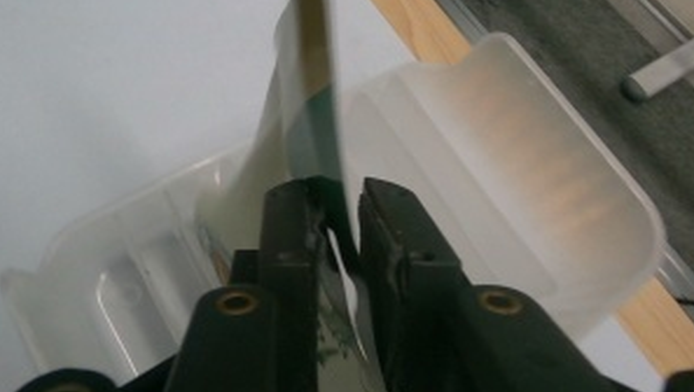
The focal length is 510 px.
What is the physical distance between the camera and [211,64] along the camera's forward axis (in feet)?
0.993

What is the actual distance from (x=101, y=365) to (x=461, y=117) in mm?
214

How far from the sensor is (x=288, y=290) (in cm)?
7.7

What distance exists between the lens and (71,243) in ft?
0.806

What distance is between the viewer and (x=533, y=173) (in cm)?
25.5

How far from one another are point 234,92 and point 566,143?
0.180m

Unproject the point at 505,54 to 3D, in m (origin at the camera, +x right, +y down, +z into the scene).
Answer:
(0.073, -0.066, 0.244)

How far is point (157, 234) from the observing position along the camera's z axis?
0.258m

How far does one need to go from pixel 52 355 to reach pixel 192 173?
0.374ft

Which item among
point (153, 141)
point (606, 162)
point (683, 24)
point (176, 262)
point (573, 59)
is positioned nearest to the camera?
point (606, 162)

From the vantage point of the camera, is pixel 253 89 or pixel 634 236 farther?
pixel 253 89

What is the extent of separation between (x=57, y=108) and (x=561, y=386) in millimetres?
288

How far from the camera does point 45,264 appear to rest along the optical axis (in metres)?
0.239

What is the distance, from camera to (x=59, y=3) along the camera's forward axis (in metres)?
0.291

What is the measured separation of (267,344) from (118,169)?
23.6 centimetres

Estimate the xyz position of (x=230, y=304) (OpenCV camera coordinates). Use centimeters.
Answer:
(-1.7, 1.5, 7.1)

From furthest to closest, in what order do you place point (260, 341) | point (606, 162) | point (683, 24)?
point (683, 24), point (606, 162), point (260, 341)

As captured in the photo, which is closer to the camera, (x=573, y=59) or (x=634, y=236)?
(x=634, y=236)

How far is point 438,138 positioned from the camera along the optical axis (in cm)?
25.7

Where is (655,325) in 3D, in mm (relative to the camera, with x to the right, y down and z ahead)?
(188, 80, 333)

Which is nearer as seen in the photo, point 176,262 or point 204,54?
point 176,262

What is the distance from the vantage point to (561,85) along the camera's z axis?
1.219 m

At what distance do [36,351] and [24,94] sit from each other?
141 mm
